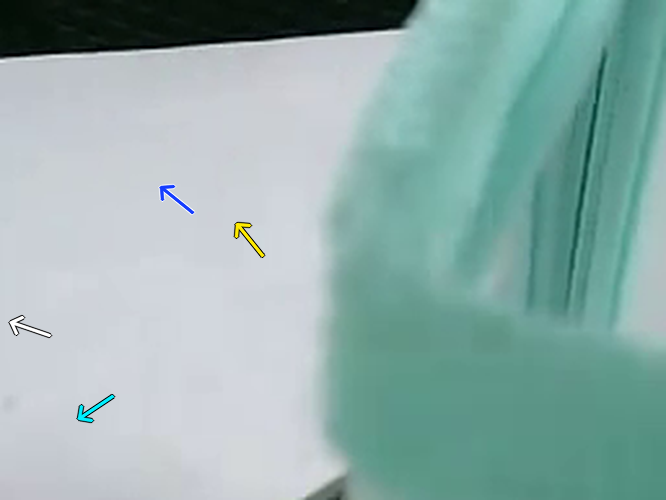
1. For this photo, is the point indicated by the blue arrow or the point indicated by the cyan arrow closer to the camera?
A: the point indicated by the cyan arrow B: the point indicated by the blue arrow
A
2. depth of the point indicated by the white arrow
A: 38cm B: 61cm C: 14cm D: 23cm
A
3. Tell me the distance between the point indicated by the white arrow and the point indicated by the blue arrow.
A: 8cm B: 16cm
A
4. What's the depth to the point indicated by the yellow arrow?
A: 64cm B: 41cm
B
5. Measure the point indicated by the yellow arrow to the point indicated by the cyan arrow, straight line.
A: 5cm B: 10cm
B
